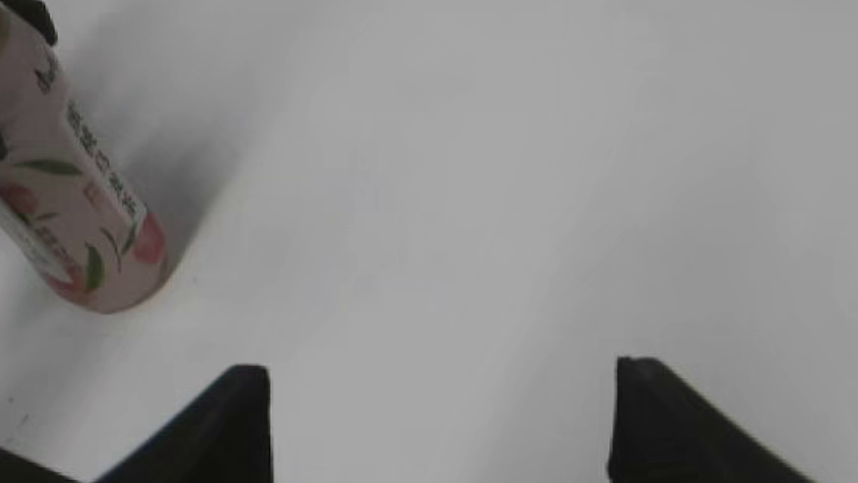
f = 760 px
Operator check: the bottle @ [27, 153] left or right of TCP? Reply in plain English.
=> With respect to the fingers, the bottle @ [27, 153] is located on the left.
Going 14 inches along the direction the fingers point: short of the bottle @ [27, 153] still? Reply YES or NO.
=> NO.
